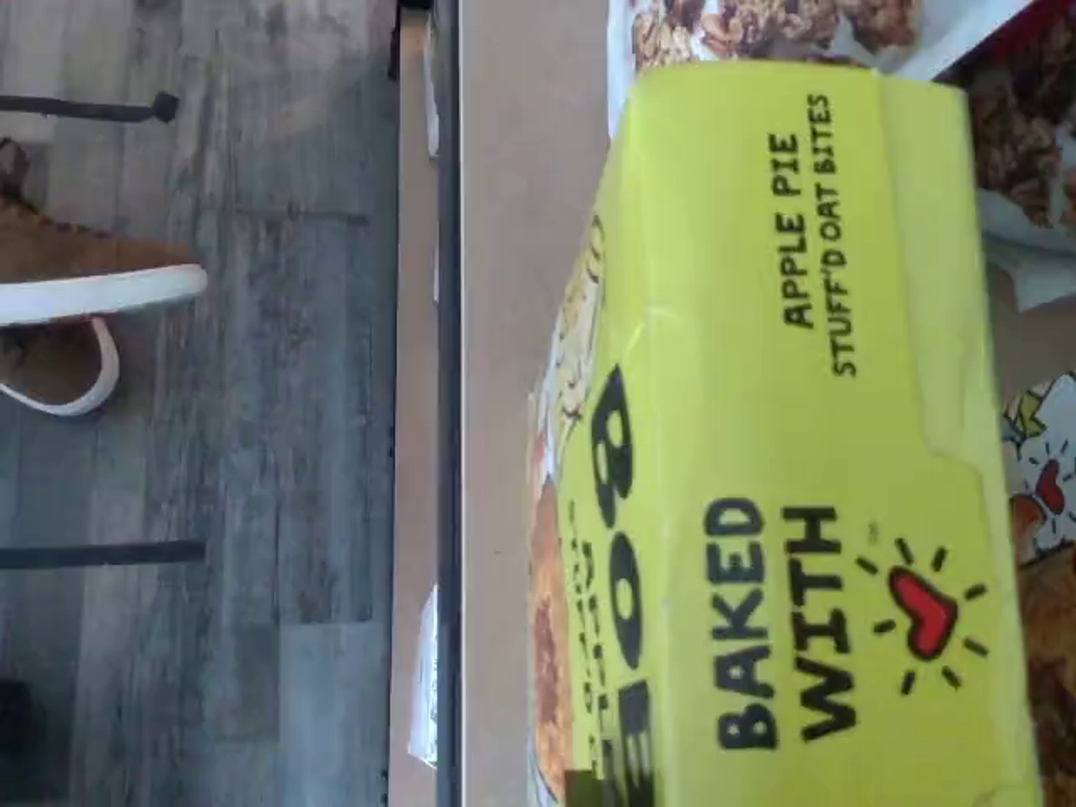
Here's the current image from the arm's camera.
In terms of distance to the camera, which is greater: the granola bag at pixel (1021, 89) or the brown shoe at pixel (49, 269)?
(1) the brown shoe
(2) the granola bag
(1)
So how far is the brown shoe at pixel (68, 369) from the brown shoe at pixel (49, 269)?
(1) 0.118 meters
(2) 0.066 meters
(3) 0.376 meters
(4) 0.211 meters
(1)
